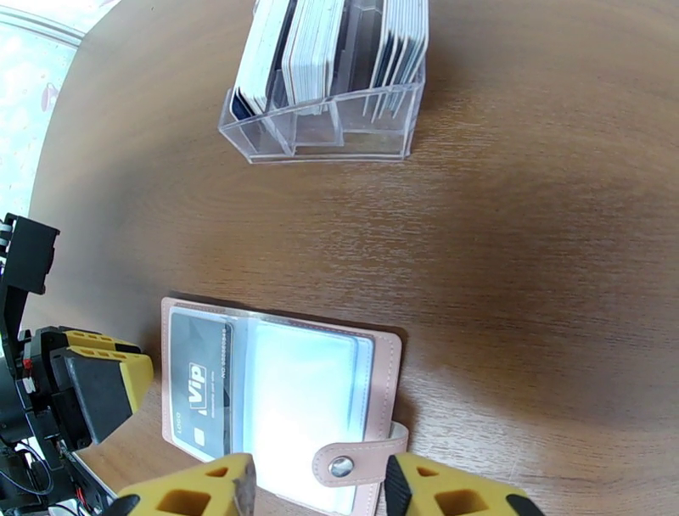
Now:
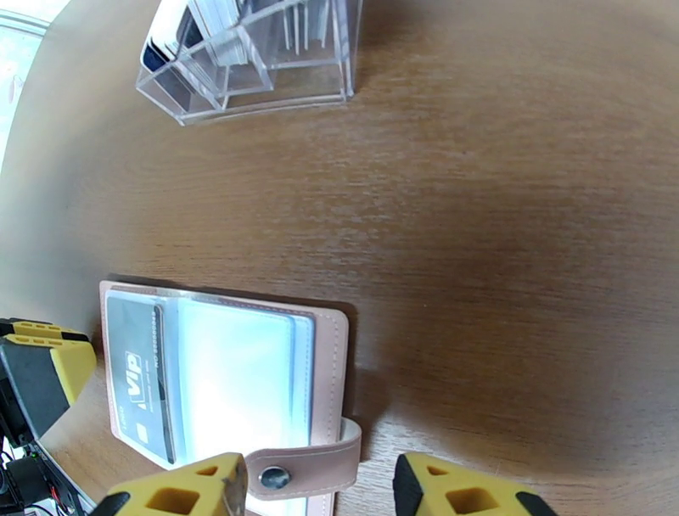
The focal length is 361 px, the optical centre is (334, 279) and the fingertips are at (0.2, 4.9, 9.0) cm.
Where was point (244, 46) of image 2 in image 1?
[329, 112]
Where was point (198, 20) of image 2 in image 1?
[289, 84]
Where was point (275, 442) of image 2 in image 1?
[339, 439]
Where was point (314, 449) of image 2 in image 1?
[372, 444]
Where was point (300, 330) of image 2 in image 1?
[362, 349]
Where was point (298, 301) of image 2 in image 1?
[359, 325]
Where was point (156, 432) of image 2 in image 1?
[215, 436]
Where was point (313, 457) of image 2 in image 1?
[371, 450]
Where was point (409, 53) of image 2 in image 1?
[456, 121]
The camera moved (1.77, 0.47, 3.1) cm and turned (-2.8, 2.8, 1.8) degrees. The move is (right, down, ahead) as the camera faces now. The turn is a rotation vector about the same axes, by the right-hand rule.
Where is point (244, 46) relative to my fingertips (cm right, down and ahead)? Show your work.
Same point in image 1: (329, 112)
Lens distortion: too large to triangulate
Depth by eye ≈ 9.4 cm
Right of the camera ≈ -2.9 cm
Down from the camera ≈ -7.6 cm
Offset = (right, down, depth) - fingertips = (-2.9, -7.6, 9.4) - (0.2, 4.9, 9.0) = (-3.1, -12.5, 0.4) cm
Would the fingertips close on that exact spot? no
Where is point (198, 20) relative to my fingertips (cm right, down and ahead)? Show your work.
Same point in image 1: (289, 84)
Lens distortion: too large to triangulate
Depth by eye ≈ 8.3 cm
Right of the camera ≈ -4.3 cm
Down from the camera ≈ -8.2 cm
Offset = (right, down, depth) - fingertips = (-4.3, -8.2, 8.3) - (0.2, 4.9, 9.0) = (-4.5, -13.1, -0.7) cm
Would the fingertips close on that exact spot? no
